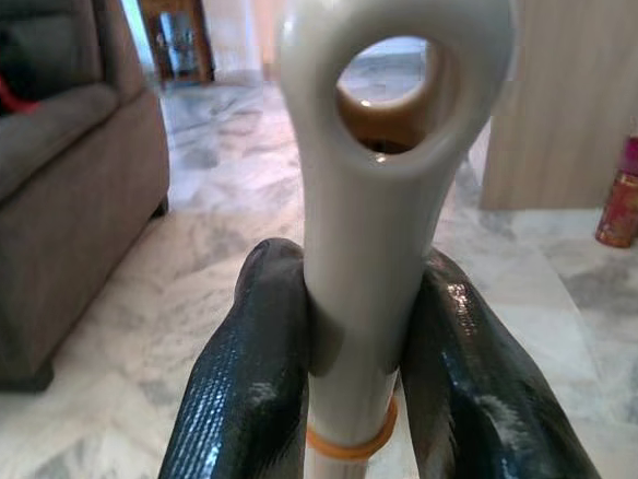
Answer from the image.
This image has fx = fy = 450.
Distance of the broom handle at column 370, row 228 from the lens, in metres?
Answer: Approximately 0.065 m.
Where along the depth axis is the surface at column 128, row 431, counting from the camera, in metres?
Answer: Approximately 0.953 m.
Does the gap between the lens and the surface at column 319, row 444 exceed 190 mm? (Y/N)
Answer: N.
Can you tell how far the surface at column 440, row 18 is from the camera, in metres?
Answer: Approximately 0.065 m.
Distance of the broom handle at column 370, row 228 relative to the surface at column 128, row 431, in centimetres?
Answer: Approximately 106.1 cm.
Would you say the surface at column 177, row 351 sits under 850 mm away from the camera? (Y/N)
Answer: N.
